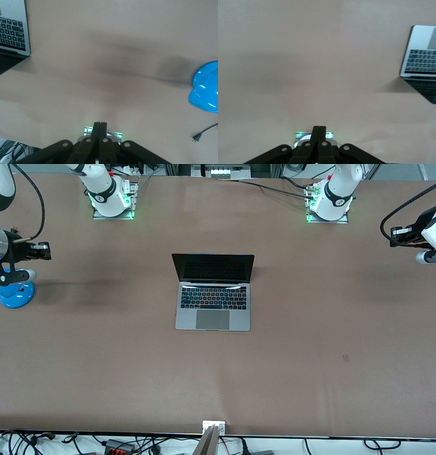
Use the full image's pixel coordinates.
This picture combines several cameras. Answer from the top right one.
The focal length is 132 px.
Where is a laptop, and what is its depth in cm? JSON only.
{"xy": [422, 69], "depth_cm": 57.9}
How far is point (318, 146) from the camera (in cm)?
11.3
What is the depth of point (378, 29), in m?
0.512
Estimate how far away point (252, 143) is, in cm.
70.6
